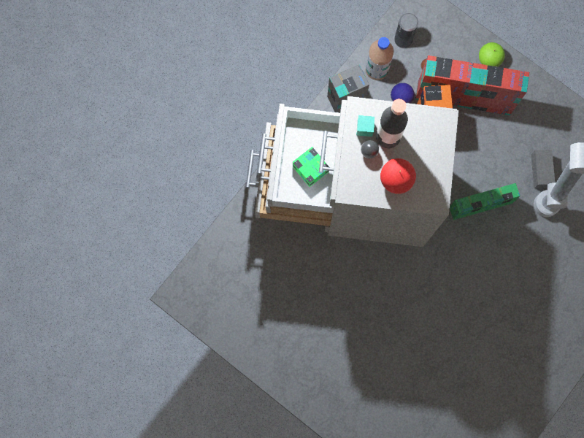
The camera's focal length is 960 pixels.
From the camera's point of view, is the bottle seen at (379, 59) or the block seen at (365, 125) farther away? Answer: the bottle
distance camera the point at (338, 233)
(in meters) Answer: 2.61 metres
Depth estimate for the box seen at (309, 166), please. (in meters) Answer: 2.38 metres
